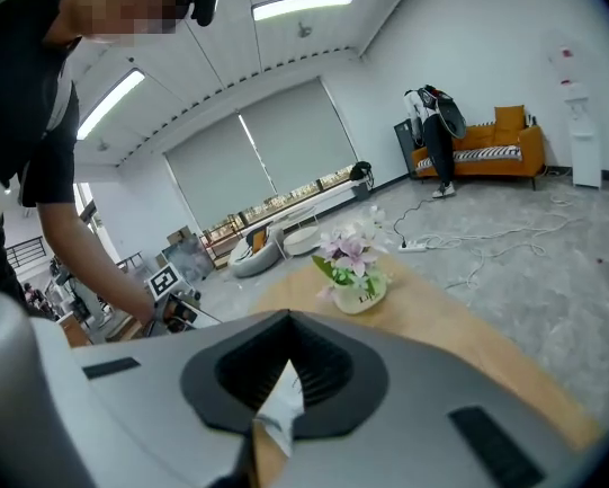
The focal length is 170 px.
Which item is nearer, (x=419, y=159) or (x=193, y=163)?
(x=419, y=159)

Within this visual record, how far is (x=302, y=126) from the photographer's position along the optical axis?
9.569 feet

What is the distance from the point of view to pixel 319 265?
40.9cm

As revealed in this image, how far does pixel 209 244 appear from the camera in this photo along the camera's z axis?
10.896 feet

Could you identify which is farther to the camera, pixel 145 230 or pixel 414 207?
pixel 145 230

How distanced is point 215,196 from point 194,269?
1512 millimetres

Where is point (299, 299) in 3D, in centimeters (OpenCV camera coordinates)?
(-1.4, 18.5, 56.0)

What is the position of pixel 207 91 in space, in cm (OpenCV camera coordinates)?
(-168.3, -265.3, 205.7)

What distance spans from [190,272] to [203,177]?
1892 mm

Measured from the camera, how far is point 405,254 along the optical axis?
49.29 inches

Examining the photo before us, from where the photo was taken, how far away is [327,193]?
10.733 ft

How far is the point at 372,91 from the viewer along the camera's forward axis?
2.67 metres

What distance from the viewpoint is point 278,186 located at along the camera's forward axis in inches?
128.48

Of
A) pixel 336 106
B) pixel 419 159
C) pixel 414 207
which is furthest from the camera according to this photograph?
pixel 336 106

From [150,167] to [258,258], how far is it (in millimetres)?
3232

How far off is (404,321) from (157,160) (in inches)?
173.49

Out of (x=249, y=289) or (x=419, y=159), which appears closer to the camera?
(x=249, y=289)

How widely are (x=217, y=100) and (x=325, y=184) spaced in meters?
2.70

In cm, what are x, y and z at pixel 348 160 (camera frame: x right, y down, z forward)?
(93.0, -171.8, 325.6)

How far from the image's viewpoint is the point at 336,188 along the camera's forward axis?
3.27 metres

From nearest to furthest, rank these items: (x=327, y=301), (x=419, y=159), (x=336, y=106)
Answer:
1. (x=327, y=301)
2. (x=419, y=159)
3. (x=336, y=106)

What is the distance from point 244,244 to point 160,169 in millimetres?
2534

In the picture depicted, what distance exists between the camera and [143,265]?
298.1 cm
